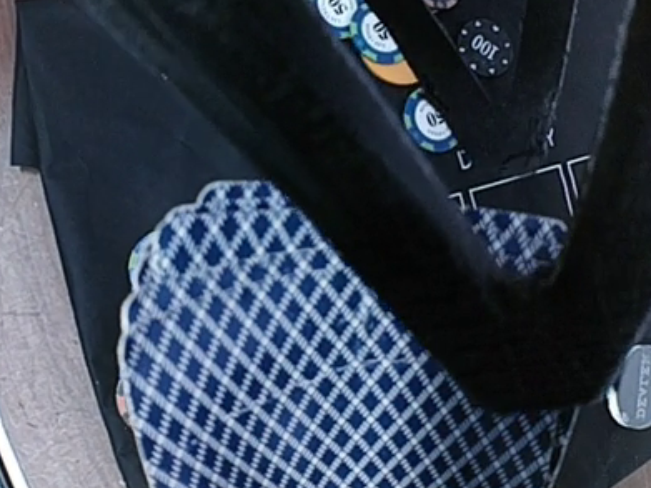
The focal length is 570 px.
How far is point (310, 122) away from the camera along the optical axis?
44 mm

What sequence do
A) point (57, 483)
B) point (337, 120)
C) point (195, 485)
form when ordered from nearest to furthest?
point (337, 120), point (195, 485), point (57, 483)

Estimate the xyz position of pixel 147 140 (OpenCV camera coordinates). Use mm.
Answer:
(-90, -50, 271)

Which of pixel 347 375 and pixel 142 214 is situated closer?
pixel 347 375

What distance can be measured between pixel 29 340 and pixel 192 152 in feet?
0.42

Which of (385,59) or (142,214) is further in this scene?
(385,59)

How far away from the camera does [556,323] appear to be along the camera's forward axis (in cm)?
5.4

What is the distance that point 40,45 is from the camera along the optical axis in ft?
0.82

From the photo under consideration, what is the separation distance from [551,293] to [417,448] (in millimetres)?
30

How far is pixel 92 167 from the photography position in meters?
0.26

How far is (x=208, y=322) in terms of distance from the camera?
6.2cm

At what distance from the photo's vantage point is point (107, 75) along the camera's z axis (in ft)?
0.86

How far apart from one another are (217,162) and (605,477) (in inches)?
12.79

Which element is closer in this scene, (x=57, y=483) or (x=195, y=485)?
(x=195, y=485)

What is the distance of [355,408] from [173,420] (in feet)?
0.07

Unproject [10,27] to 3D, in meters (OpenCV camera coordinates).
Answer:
(-0.172, -0.111, 0.257)

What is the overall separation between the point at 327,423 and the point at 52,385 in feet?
0.77

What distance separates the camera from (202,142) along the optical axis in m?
0.28

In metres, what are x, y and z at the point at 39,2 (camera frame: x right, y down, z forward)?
(-0.152, -0.121, 0.250)

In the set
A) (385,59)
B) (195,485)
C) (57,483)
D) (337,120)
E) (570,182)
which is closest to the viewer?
(337,120)

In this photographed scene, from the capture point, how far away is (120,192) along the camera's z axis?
266 mm

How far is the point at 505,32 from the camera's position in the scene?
332mm

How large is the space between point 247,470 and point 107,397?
220 mm
